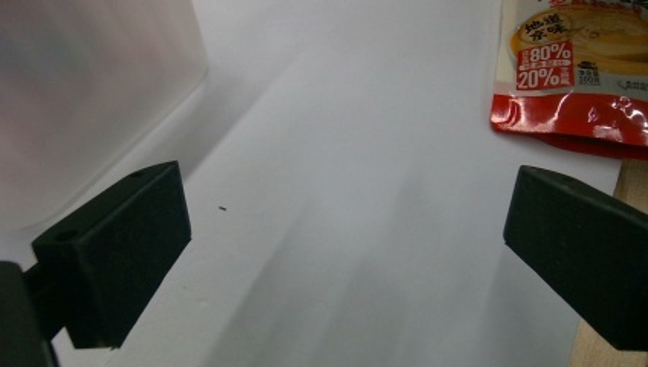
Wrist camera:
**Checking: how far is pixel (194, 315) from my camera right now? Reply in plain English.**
The distance between the lens and pixel (194, 315) is 127 mm.

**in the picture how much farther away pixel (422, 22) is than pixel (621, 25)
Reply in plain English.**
The difference in camera distance, pixel (422, 22) minus pixel (621, 25), is 43 mm.

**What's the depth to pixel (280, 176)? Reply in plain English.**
From where the picture was taken, pixel (280, 176) is about 157 mm away.

